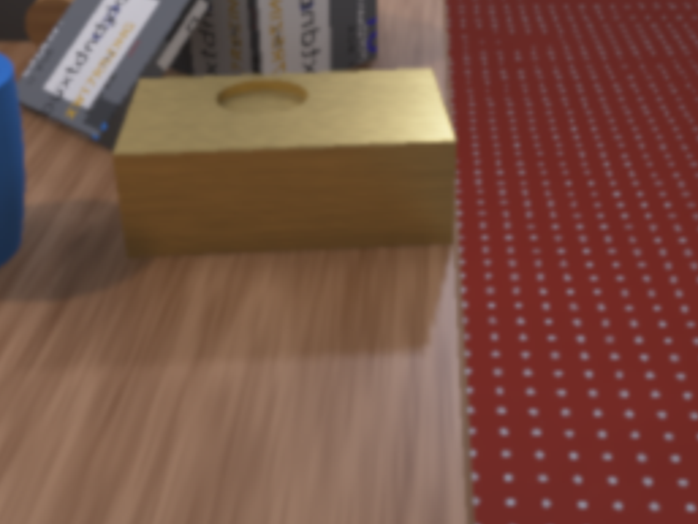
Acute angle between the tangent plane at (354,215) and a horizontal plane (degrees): 90
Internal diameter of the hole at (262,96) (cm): 2.9
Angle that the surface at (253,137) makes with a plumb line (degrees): 88
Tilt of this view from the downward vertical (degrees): 59
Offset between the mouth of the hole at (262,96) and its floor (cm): 0.4
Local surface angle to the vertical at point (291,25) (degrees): 0
